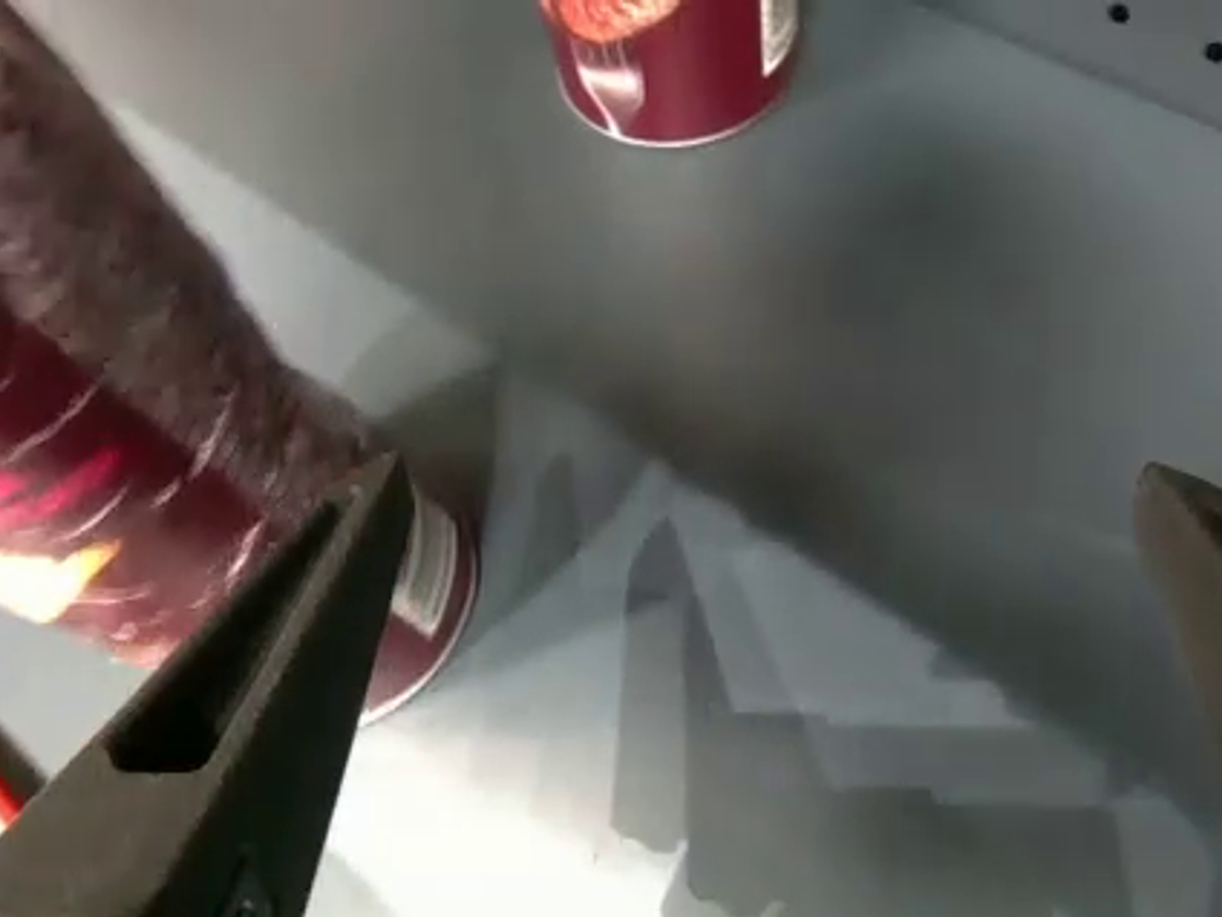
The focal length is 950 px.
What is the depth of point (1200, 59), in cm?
23.5
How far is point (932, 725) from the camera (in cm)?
20.2
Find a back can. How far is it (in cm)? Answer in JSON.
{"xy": [672, 59], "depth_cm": 23.8}
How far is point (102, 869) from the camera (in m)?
0.067
